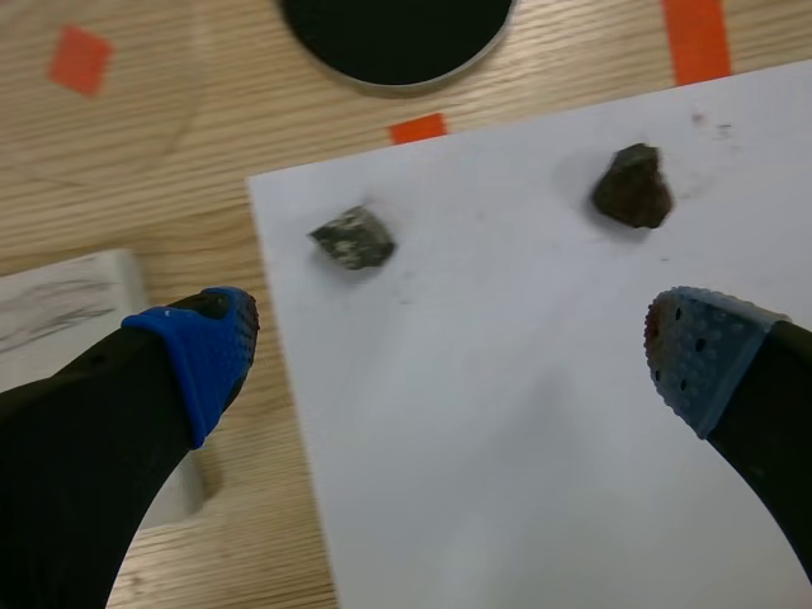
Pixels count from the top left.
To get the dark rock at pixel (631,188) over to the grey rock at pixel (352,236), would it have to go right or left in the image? Left
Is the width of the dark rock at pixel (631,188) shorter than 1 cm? No
